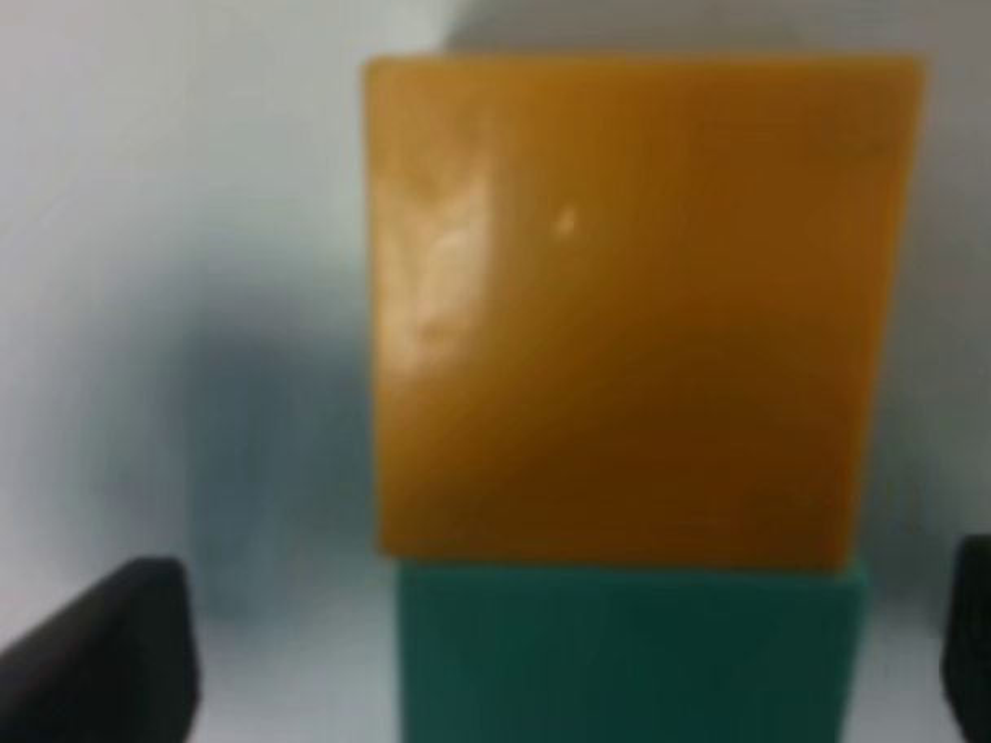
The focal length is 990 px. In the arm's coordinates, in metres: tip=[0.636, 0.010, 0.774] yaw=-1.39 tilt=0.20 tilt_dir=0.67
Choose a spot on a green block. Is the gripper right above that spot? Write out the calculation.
Green block: pixel (515, 654)
Where the gripper would land: (545, 600)
Offset right in the image ≈ -0.003 m
Offset up in the image ≈ 0.001 m
Image right, in the arm's axes = (cos(yaw), sin(yaw)) = (cos(-1.39), sin(-1.39)) = (0.180, -0.984)
Image up, in the arm's axes = (-sin(yaw), cos(yaw)) = (0.984, 0.180)
Move = offset right × image right + offset up × image up = -0.003 × (0.180, -0.984) + 0.001 × (0.984, 0.180) = (0.000, 0.003) m
Goal = tip + move = (0.636, 0.010) + (0.000, 0.003) = (0.636, 0.013) m
Length of the move = √(0.000² + 0.003²) = 0.003 m
Lined up (within 0.02 m)? 0.003 < 0.02, so yes
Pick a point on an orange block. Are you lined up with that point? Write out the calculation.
Orange block: pixel (631, 253)
Where the gripper would land: (545, 600)
Offset right in the image ≈ 0.008 m
Offset up in the image ≈ 0.044 m
Image right, in the arm's axes = (cos(yaw), sin(yaw)) = (cos(-1.39), sin(-1.39)) = (0.180, -0.984)
Image up, in the arm's axes = (-sin(yaw), cos(yaw)) = (0.984, 0.180)
Move = offset right × image right + offset up × image up = 0.008 × (0.180, -0.984) + 0.044 × (0.984, 0.180) = (0.045, 0.000) m
Goal = tip + move = (0.636, 0.010) + (0.045, 0.000) = (0.681, 0.010) m
Length of the move = √(0.045² + 0.000²) = 0.045 m
Lined up (within 0.02 m)? 0.045 ≥ 0.02, so no
